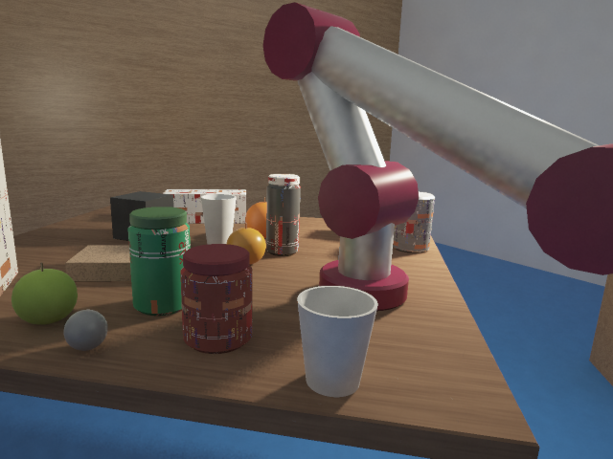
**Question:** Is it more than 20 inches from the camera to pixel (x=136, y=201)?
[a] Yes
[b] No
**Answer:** [a] Yes

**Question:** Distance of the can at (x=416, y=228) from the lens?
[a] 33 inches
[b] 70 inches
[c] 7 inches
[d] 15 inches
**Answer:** [a] 33 inches

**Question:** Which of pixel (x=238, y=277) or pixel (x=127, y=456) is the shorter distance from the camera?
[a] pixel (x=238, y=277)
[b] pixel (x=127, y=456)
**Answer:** [a] pixel (x=238, y=277)

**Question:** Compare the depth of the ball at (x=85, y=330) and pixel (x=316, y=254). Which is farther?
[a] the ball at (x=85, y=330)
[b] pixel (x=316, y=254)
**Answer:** [b] pixel (x=316, y=254)

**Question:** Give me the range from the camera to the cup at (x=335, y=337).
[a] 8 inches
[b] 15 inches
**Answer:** [b] 15 inches

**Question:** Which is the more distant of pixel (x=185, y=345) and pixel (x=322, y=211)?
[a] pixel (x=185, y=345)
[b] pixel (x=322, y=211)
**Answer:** [b] pixel (x=322, y=211)

